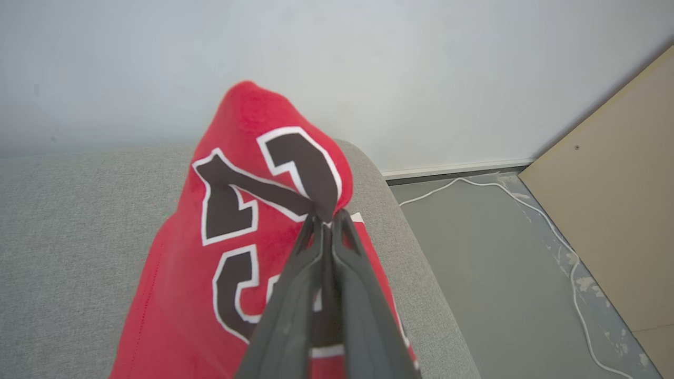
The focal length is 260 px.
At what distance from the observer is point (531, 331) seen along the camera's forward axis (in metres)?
0.596

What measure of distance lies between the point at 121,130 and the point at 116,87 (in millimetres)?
81

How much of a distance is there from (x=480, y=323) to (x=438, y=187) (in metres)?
0.379

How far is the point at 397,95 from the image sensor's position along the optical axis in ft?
1.642

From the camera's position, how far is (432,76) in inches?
19.03

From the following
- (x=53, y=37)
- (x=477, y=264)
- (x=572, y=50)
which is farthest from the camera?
(x=477, y=264)

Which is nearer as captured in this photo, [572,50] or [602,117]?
[572,50]

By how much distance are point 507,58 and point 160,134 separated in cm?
65.3

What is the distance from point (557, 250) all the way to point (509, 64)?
577 mm

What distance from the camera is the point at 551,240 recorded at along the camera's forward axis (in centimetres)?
75.7

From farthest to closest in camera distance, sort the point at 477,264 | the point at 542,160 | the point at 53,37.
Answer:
the point at 542,160
the point at 477,264
the point at 53,37

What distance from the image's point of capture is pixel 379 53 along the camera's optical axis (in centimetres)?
41.9

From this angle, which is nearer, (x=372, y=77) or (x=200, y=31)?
(x=200, y=31)

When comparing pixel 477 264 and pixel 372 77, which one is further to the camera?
pixel 477 264

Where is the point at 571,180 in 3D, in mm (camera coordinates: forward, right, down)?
(781, 729, -22)

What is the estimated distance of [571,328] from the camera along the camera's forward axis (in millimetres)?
615

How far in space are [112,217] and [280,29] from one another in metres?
0.301

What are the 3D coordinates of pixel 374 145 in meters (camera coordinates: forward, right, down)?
(0.607, 0.088, -0.100)

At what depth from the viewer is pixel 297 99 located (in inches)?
17.76

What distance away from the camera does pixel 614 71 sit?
634 millimetres

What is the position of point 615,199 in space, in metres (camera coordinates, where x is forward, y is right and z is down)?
(0.671, 0.758, 0.032)

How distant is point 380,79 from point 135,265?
43.7cm

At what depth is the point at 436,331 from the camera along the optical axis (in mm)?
227
